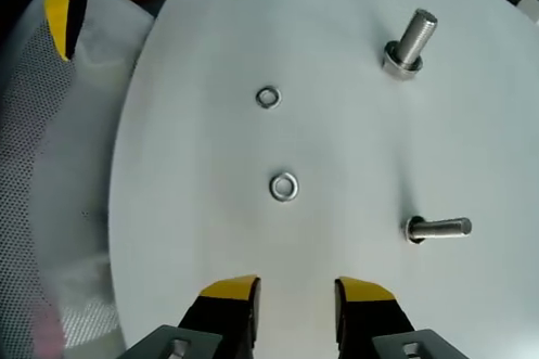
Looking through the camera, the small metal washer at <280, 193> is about 15 centimeters away.
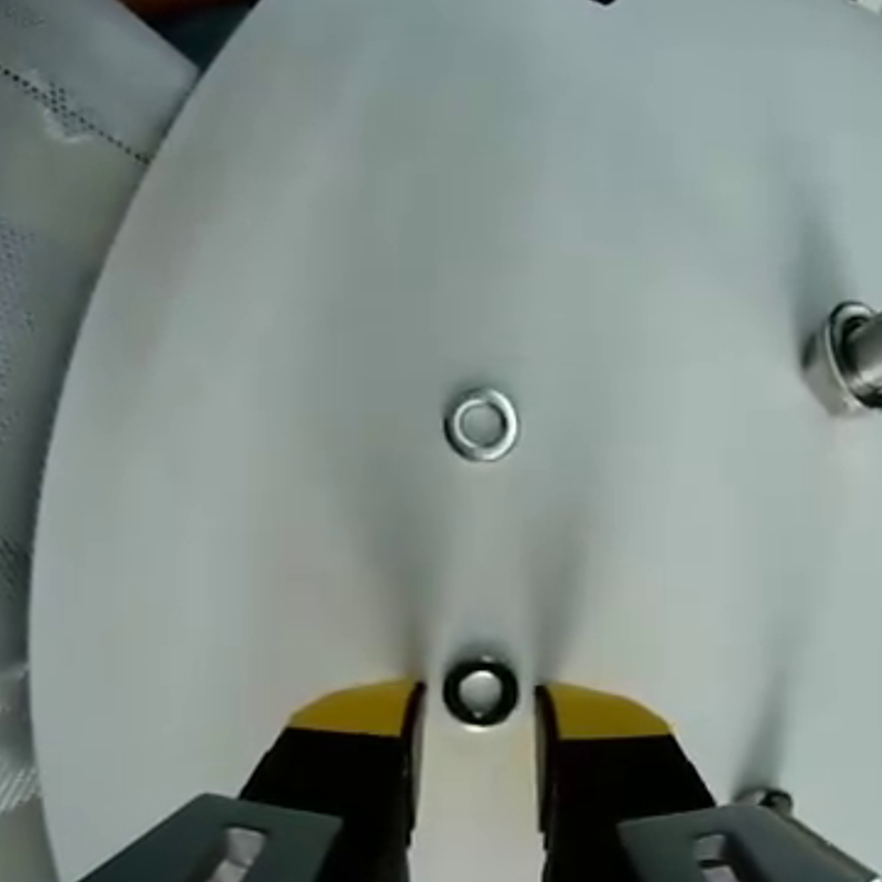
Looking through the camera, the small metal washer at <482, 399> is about 14 centimeters away.
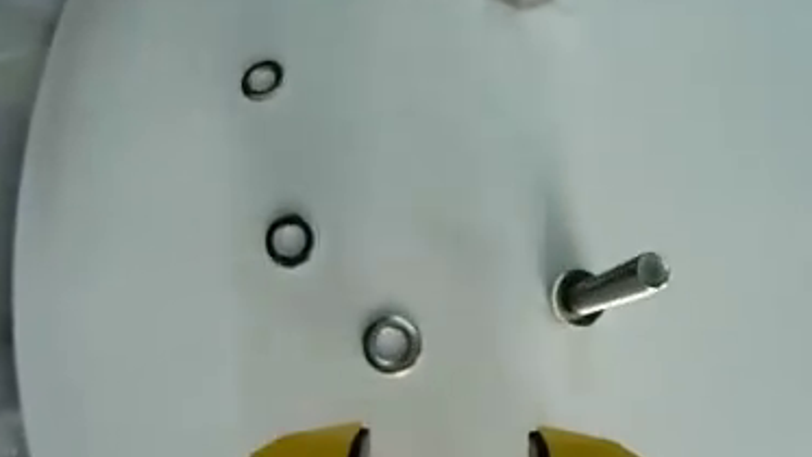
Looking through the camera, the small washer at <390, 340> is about 15 centimeters away.
